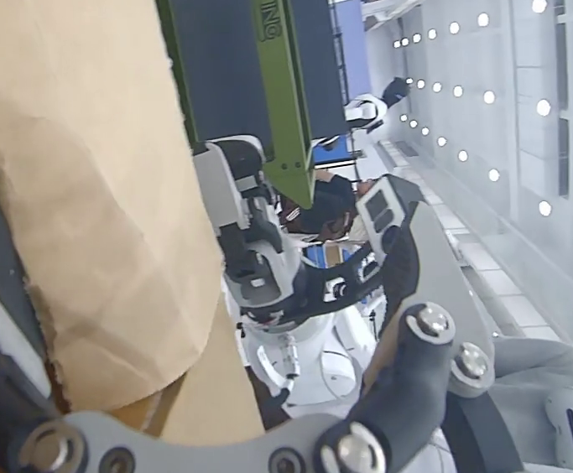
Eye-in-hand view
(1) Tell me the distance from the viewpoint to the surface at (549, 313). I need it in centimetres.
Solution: 492 cm from the camera.
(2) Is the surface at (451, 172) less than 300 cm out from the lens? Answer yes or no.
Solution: No.
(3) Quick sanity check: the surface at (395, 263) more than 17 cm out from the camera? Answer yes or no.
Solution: No.
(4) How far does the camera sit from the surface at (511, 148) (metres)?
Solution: It's roughly 5.29 m from the lens.
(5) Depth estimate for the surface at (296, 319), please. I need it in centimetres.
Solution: Estimated at 31 cm.
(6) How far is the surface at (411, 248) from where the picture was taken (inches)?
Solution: Its depth is about 4 in.
